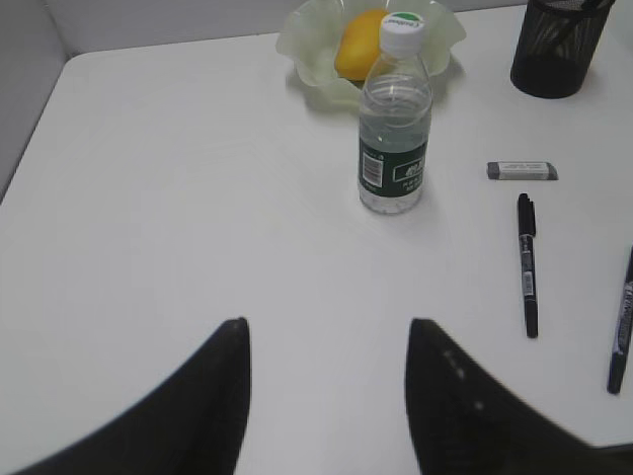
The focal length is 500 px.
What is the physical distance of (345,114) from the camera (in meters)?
0.552

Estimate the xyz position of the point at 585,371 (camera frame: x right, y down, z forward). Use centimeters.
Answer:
(18.7, 9.3, 35.3)

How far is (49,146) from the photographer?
0.550 metres

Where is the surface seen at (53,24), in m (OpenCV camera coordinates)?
(-0.335, -0.271, 0.631)

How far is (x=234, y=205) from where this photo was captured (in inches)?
18.74

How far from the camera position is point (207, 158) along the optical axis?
1.711 feet

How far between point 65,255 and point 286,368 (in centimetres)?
23.2

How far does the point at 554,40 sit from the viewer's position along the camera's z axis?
497 millimetres

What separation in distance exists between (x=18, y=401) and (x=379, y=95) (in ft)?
1.128

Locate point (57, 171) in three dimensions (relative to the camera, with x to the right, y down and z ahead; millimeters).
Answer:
(-271, -69, 523)

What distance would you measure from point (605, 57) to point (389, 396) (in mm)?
491

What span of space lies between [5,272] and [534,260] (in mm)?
451

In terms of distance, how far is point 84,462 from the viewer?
6.5cm

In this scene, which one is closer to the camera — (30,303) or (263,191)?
(30,303)

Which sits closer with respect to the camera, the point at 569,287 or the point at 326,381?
the point at 326,381

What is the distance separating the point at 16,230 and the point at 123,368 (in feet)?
0.647

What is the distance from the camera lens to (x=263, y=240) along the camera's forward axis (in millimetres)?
446

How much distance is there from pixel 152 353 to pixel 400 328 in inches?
7.46

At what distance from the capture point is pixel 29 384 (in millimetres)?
374

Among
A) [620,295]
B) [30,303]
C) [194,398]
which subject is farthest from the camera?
[30,303]

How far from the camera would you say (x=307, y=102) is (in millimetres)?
570

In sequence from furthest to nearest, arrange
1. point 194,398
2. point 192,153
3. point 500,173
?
point 192,153 > point 500,173 > point 194,398

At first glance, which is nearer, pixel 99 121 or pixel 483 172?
pixel 483 172
